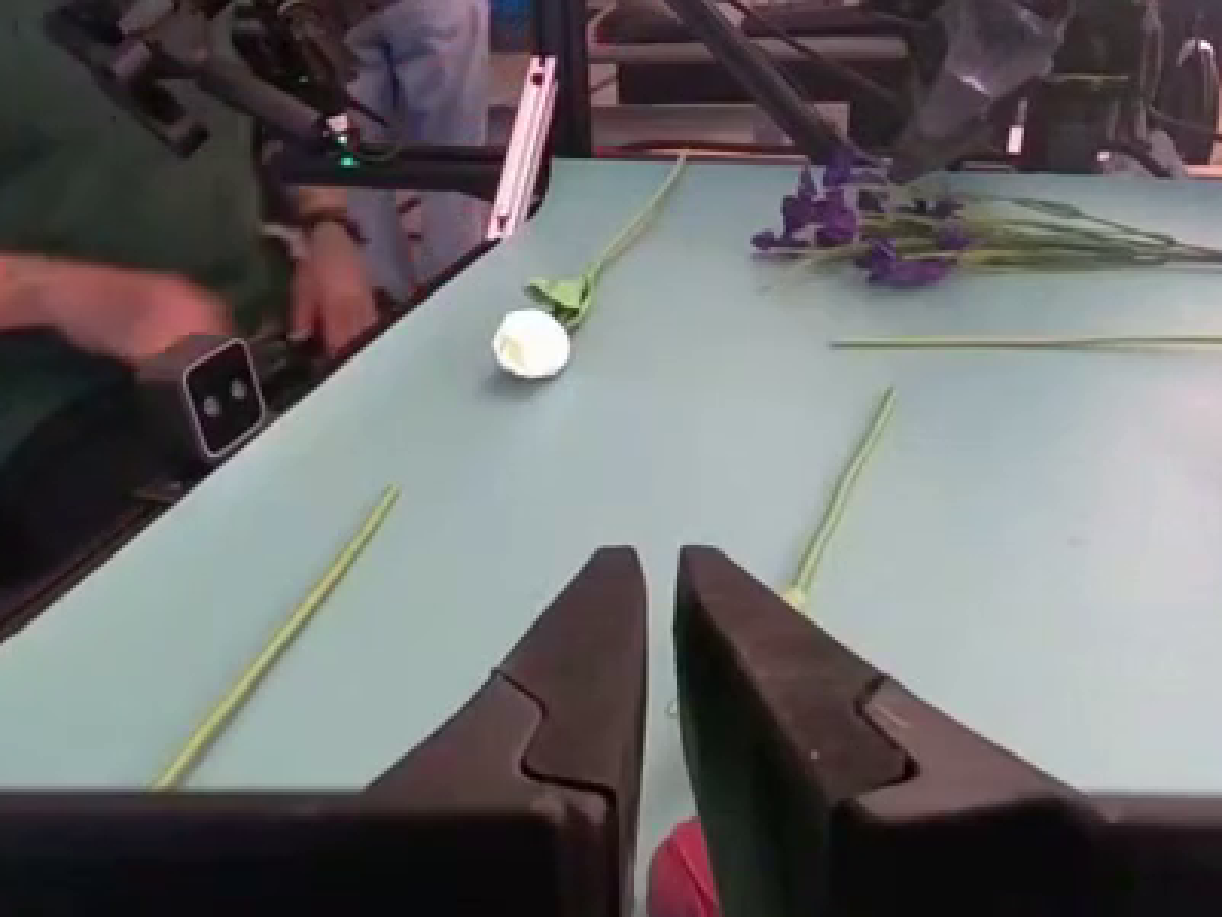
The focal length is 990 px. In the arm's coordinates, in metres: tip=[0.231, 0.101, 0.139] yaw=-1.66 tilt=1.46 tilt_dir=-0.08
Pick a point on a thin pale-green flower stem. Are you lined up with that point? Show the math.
Thin pale-green flower stem: at (239, 693)
Spot straight below the gripper: below the picture
Offset right in the picture: about -0.125 m
Offset up in the picture: about 0.154 m
Picture right, in the arm's axes = (cos(yaw), sin(yaw)) = (cos(-1.66), sin(-1.66)) = (-0.089, -0.996)
Picture up, in the arm's axes = (-sin(yaw), cos(yaw)) = (0.996, -0.089)
Move = offset right * picture right + offset up * picture up = -0.125 * (-0.089, -0.996) + 0.154 * (0.996, -0.089) = (0.165, 0.111) m
Target = tip + move = (0.231, 0.101) + (0.165, 0.111) = (0.396, 0.212) m
Length of the move = sqrt(0.165^2 + 0.111^2) = 0.199 m
Lined up (within 0.02 m)? 0.199 >= 0.02, so no
